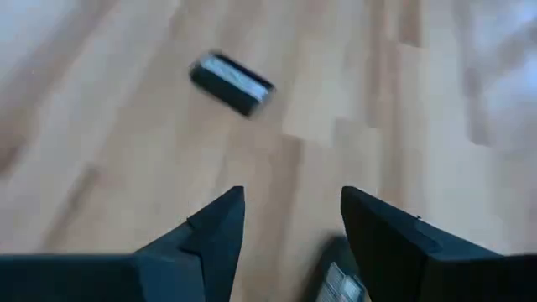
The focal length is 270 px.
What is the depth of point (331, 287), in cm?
16.8
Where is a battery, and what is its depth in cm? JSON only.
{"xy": [231, 82], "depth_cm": 23.2}
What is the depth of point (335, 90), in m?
0.263
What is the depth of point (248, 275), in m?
0.179
